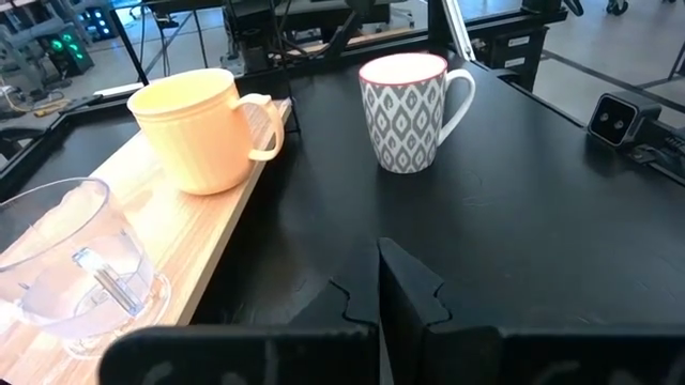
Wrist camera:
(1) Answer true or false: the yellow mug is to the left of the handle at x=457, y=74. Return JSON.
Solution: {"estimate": "true"}
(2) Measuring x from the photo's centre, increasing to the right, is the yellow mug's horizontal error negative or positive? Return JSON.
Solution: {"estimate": "negative"}
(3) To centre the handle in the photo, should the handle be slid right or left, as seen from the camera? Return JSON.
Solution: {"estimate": "left"}
